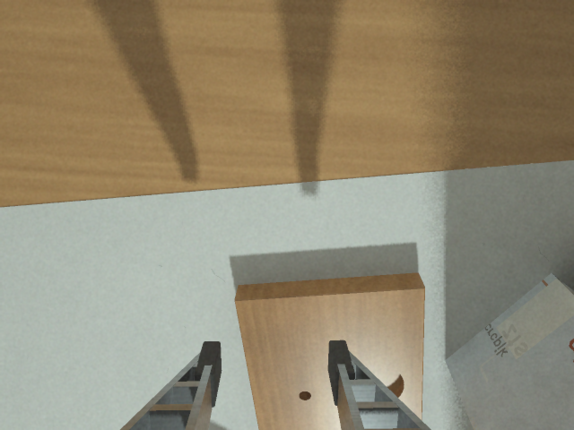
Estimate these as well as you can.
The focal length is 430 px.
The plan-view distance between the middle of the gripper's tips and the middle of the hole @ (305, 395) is 2.2 inches.
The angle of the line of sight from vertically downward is 24 deg.
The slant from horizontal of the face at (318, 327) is 0 deg.
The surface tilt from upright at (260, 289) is 0 deg.
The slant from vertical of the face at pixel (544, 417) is 0 deg.
